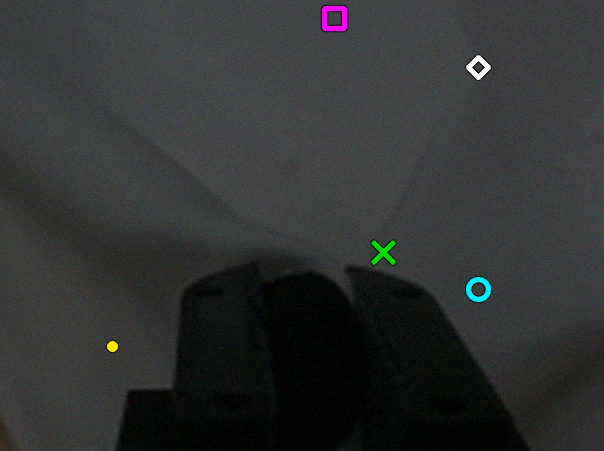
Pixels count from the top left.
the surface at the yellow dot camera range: 13.3 cm
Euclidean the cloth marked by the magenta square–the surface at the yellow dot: 8.9 cm
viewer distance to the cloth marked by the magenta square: 18.8 cm
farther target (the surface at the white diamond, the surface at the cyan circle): The surface at the white diamond
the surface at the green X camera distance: 14.4 cm
